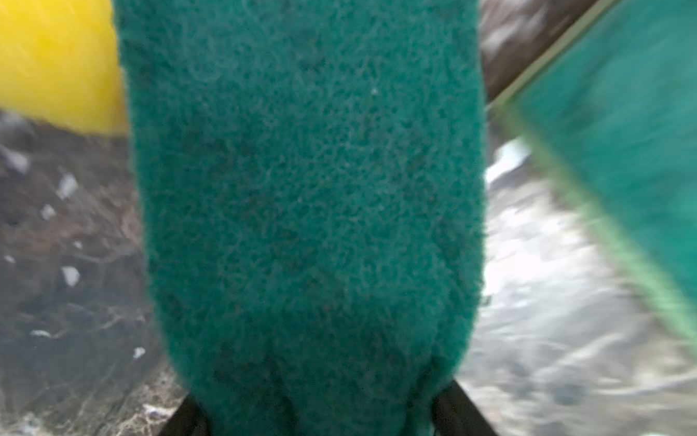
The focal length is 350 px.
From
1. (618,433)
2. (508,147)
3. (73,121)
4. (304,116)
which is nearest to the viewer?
(304,116)

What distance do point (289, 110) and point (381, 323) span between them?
1.70 inches

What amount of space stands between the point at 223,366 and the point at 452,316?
0.047m

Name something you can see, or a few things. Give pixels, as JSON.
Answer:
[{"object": "dark green held sponge", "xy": [302, 174]}]

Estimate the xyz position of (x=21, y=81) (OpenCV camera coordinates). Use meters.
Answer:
(-0.096, -0.037, 0.092)

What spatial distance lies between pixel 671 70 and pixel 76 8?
0.540 feet

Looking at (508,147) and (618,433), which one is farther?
(618,433)

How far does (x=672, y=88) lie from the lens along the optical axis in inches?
3.79

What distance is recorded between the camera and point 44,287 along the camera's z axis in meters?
0.126

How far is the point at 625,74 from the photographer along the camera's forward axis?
0.312ft

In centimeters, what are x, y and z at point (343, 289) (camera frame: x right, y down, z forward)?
(-0.1, 1.3, 7.1)

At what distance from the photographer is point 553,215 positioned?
12.4cm

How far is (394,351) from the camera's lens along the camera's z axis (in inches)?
2.97

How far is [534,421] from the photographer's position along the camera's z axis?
0.139m

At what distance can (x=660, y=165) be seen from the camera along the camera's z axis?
100 millimetres

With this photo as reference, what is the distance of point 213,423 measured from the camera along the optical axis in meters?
0.078

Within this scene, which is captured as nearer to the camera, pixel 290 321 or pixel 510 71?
pixel 290 321

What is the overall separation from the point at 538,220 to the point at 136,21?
126 mm
